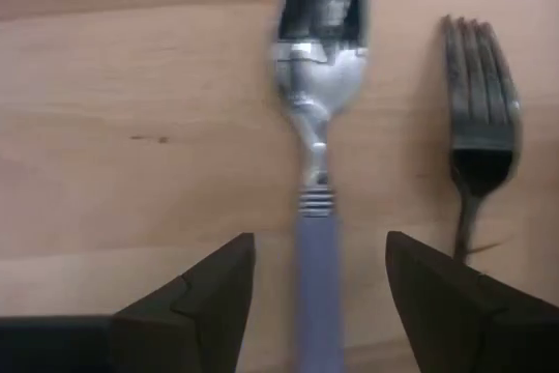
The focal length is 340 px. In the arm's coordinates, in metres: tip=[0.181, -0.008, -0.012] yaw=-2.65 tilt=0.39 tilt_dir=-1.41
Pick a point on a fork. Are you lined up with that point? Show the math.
Fork: pixel (477, 135)
Where the gripper would land: (323, 245)
Offset right in the image: about 0.046 m
Offset up in the image: about 0.035 m
Image right, in the arm's axes = (cos(yaw), sin(yaw)) = (cos(-2.65), sin(-2.65)) = (-0.882, -0.472)
Image up, in the arm's axes = (-sin(yaw), cos(yaw)) = (0.472, -0.882)
Move = offset right * image right + offset up * image up = 0.046 * (-0.882, -0.472) + 0.035 * (0.472, -0.882) = (-0.024, -0.053) m
New position = tip + move = (0.181, -0.008) + (-0.024, -0.053) = (0.157, -0.061) m
Length of the move = sqrt((-0.024)^2 + (-0.053)^2) = 0.058 m
Lined up (within 0.02 m)? 0.058 >= 0.02, so no
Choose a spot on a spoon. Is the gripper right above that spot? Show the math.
Spoon: pixel (314, 196)
Where the gripper would land: (323, 245)
Offset right in the image: about -0.003 m
Offset up in the image: about 0.015 m
Image right, in the arm's axes = (cos(yaw), sin(yaw)) = (cos(-2.65), sin(-2.65)) = (-0.882, -0.472)
Image up, in the arm's axes = (-sin(yaw), cos(yaw)) = (0.472, -0.882)
Move = offset right * image right + offset up * image up = -0.003 * (-0.882, -0.472) + 0.015 * (0.472, -0.882) = (0.010, -0.012) m
New position = tip + move = (0.181, -0.008) + (0.010, -0.012) = (0.191, -0.020) m
Length of the move = sqrt(0.010^2 + (-0.012)^2) = 0.016 m
Lined up (within 0.02 m)? 0.016 < 0.02, so yes
